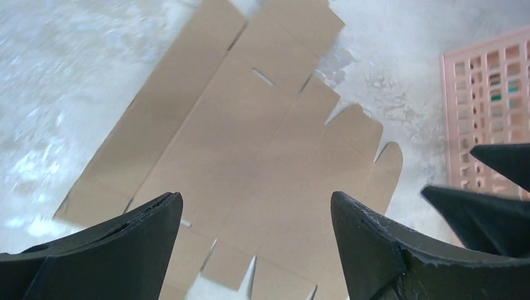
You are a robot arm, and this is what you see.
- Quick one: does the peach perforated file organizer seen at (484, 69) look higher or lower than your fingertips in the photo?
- In the photo, the peach perforated file organizer seen at (484, 69) appears higher than the fingertips.
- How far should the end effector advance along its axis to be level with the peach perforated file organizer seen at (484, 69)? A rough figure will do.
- Around 239 mm to go.
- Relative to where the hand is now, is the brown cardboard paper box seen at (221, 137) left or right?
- Easy: left.
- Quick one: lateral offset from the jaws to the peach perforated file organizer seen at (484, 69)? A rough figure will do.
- Looks like 295 mm right.
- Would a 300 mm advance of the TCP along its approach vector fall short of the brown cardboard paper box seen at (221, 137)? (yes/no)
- no
